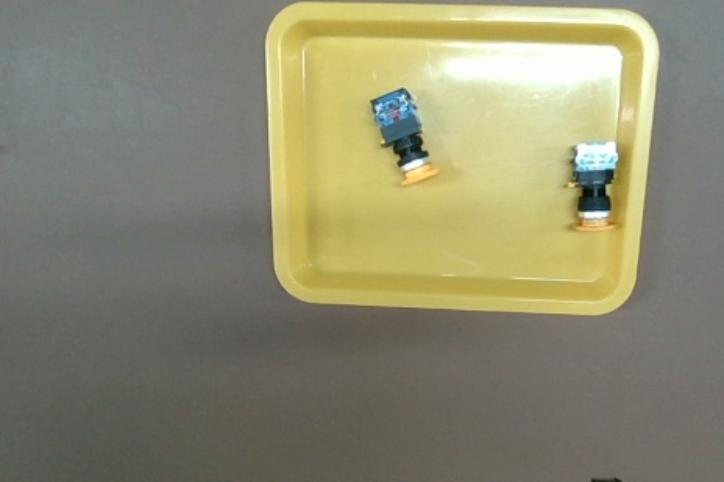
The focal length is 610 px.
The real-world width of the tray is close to 0.33 m.
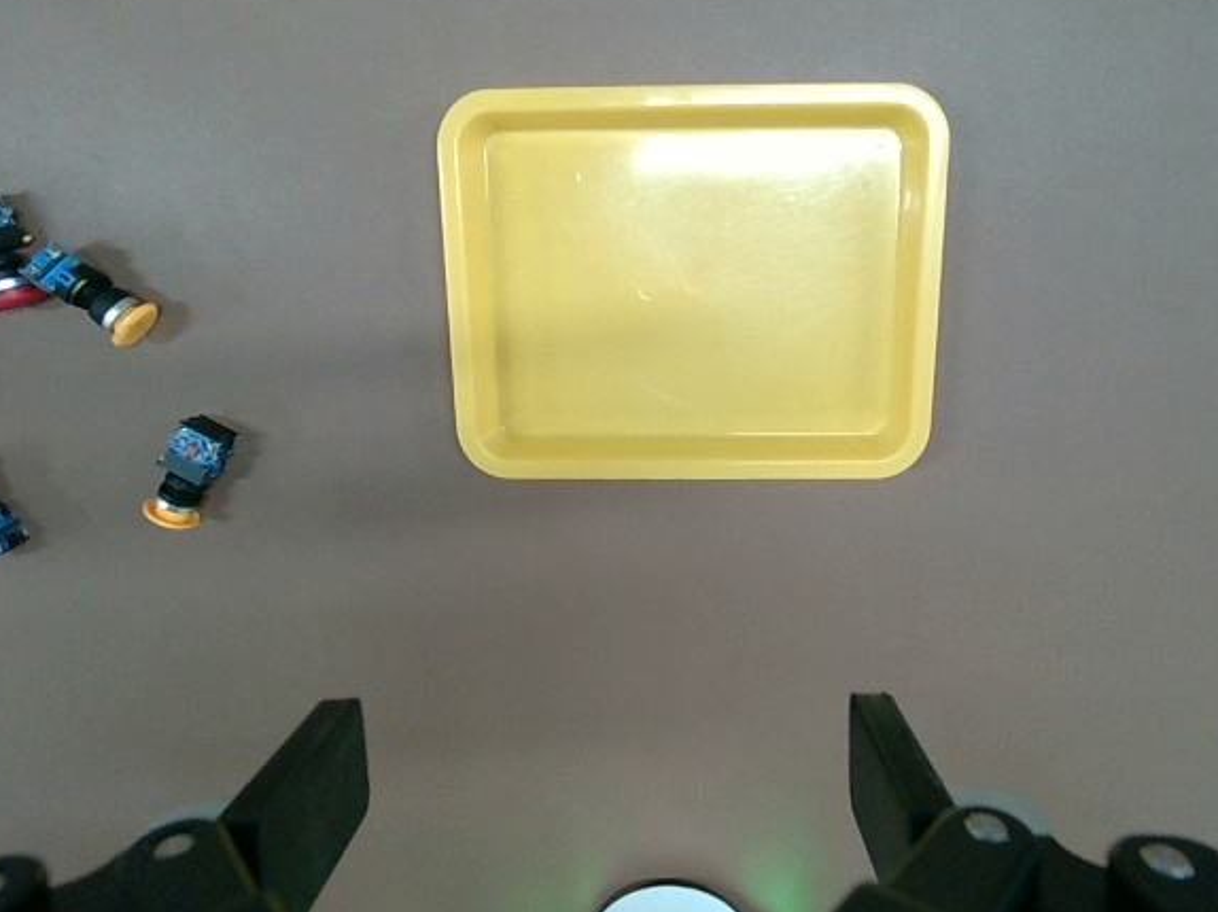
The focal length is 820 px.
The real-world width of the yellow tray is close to 0.33 m.
